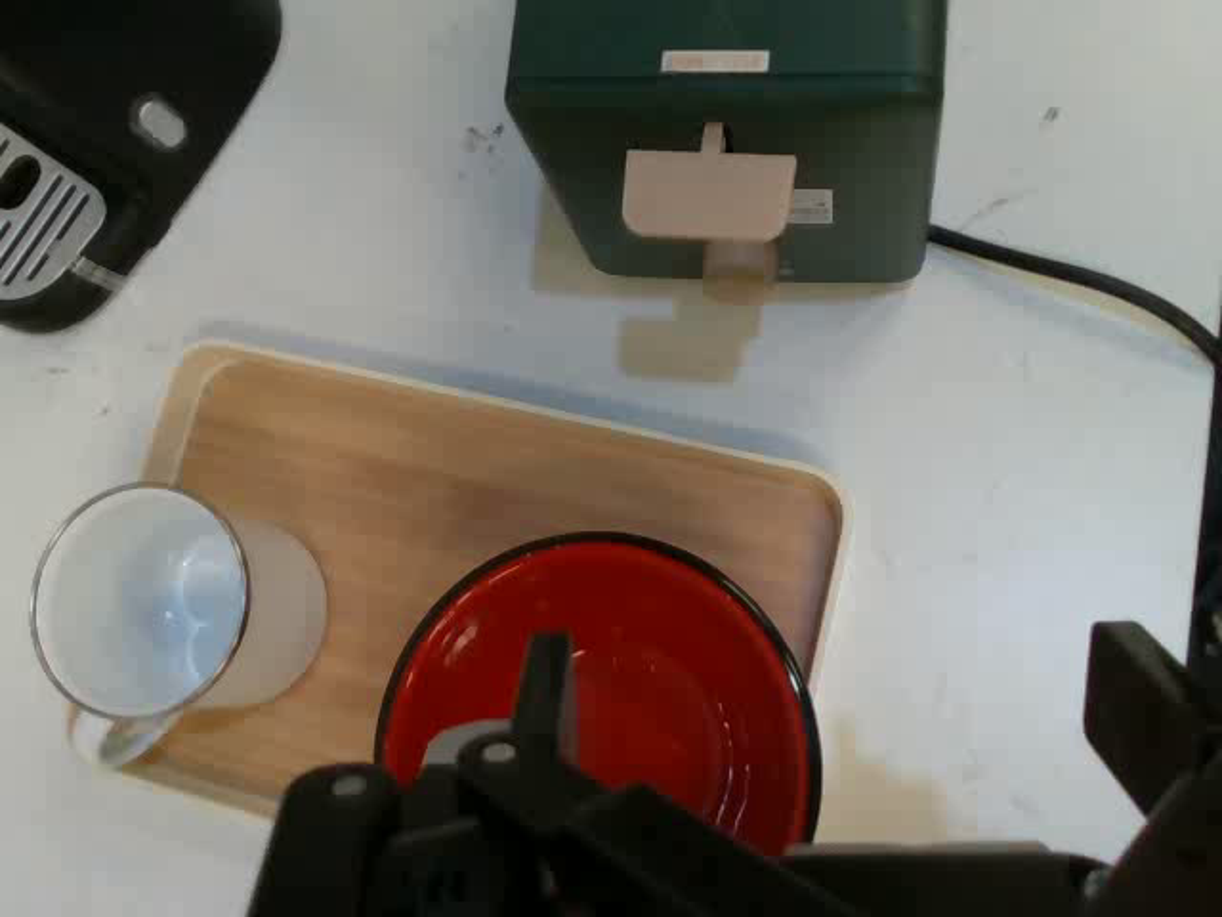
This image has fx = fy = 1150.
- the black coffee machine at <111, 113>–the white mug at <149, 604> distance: 0.21 metres
